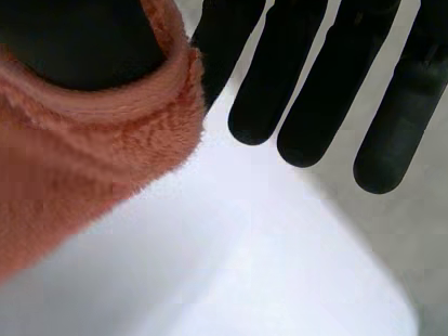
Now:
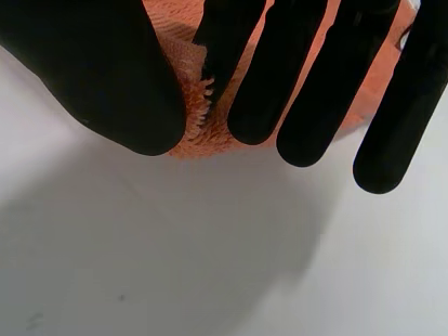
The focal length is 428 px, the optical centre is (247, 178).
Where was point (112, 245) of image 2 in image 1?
out of view
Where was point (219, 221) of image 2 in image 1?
out of view
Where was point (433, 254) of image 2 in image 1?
out of view
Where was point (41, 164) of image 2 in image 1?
out of view
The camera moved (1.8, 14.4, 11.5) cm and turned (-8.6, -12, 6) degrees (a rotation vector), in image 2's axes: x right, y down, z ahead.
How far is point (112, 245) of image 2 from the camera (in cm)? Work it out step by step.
Match in image 1: out of view, so can't triangulate
Depth by eye ≈ 13.3 cm
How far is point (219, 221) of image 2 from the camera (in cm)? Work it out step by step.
Match in image 1: out of view, so can't triangulate
Depth by eye ≈ 16.0 cm
